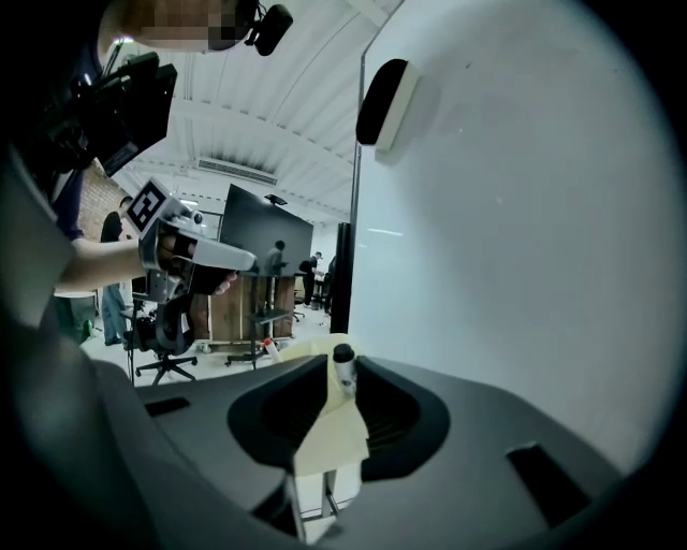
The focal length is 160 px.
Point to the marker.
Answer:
(344, 363)

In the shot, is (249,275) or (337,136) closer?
(249,275)

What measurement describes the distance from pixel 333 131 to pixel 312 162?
824 millimetres

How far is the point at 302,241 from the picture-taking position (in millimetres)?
2000

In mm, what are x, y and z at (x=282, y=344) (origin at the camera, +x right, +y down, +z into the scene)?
(-838, 1012, 2108)

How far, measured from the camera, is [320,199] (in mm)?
4027

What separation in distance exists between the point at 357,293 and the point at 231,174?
10.460ft

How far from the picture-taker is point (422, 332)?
10.9 cm

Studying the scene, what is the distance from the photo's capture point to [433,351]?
0.321 ft

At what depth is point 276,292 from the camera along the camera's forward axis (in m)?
1.934

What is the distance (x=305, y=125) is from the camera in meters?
1.668

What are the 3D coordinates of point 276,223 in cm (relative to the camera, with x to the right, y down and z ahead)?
(-67.5, -50.2, 156.0)

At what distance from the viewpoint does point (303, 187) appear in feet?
11.222

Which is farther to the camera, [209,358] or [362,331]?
[209,358]

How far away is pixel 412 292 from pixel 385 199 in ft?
0.339

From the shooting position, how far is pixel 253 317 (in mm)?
1403

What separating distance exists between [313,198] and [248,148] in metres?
2.069

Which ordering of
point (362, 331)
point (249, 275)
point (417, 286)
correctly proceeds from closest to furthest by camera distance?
point (417, 286)
point (362, 331)
point (249, 275)
